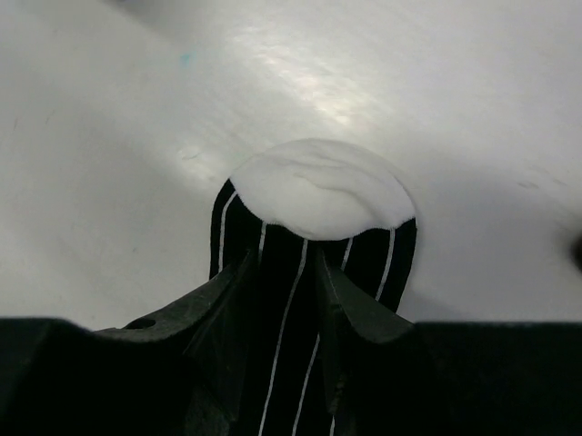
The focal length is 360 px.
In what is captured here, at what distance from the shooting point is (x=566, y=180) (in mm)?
124

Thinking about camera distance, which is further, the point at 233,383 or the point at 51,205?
the point at 51,205

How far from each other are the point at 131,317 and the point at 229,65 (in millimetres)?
130

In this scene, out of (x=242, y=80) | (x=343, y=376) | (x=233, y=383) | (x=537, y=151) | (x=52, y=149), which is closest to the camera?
(x=343, y=376)

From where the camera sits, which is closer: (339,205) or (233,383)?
(233,383)

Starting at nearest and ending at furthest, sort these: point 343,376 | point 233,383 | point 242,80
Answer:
point 343,376
point 233,383
point 242,80

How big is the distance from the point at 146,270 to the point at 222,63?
101 mm

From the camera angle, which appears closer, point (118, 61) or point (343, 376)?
point (343, 376)

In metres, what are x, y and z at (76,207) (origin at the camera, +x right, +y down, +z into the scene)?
(-0.110, -0.004, 0.175)

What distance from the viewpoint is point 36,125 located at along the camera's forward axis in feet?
0.568

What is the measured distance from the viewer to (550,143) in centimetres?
12.4

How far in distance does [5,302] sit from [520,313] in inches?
10.07

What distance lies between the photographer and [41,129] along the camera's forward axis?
17.3 cm

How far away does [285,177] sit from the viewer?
14.6 cm

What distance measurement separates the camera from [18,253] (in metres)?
0.189

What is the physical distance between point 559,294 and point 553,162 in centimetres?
4.9

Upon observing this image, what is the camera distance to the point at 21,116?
17.5 cm

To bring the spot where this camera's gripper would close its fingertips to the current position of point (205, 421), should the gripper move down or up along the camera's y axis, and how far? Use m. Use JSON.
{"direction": "down", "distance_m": 0.027}

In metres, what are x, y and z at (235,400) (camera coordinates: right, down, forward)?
(-0.019, 0.056, 0.108)

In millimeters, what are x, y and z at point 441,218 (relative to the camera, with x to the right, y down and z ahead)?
(55, 1, 136)

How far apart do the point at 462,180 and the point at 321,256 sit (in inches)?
2.35

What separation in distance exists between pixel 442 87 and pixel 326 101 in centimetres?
4.3

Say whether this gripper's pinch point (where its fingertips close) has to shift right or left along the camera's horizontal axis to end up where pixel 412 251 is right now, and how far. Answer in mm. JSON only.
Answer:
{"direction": "right", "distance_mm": 50}

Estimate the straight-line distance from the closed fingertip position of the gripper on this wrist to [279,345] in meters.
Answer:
0.038

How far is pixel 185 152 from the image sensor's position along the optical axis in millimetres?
157

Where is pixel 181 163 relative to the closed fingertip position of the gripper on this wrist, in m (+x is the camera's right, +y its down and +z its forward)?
(-0.047, -0.042, 0.009)

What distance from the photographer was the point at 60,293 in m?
0.187
